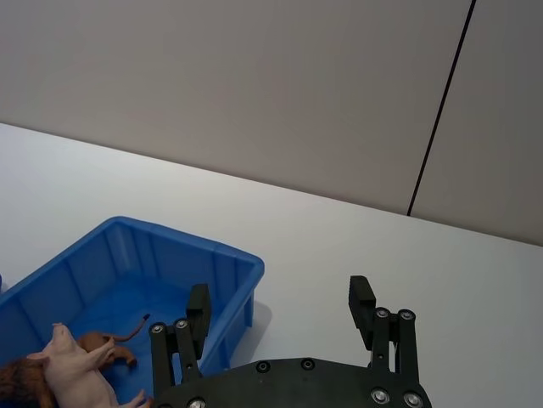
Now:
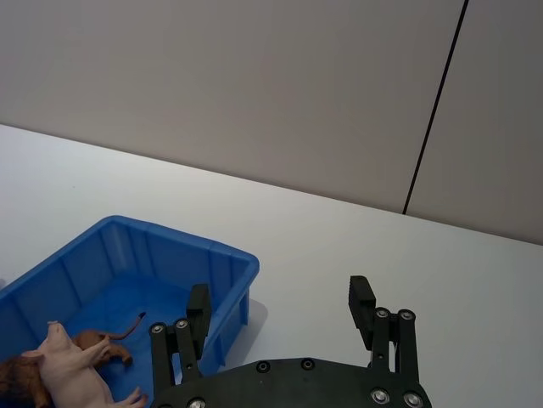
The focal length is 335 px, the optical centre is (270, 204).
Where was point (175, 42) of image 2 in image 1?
[178, 41]
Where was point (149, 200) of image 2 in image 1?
[152, 200]
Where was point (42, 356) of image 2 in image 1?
[47, 358]
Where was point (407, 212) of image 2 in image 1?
[412, 213]
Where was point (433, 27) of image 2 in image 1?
[439, 28]
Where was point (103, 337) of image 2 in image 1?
[107, 338]
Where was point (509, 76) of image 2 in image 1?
[515, 78]
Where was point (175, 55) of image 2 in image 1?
[178, 55]
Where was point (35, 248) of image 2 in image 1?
[38, 249]
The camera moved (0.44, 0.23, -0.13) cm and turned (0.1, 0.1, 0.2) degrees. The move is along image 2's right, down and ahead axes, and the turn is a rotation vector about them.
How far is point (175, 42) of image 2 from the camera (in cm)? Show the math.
In image 1: (178, 41)
Lens distortion: small
Corrected for the turn = (178, 41) rotated by (-0.1, -0.1, -0.2) degrees = (177, 42)
Disparity in x = 177 - 175 = 2 px, too small to triangulate
Depth by eye ≈ 51.3 cm
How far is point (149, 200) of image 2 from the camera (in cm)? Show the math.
In image 1: (152, 200)
Lens distortion: small
Corrected for the turn = (152, 200) rotated by (-0.1, -0.1, -0.2) degrees = (151, 201)
Disparity in x = 151 - 149 = 2 px, too small to triangulate
Depth by eye ≈ 51.3 cm
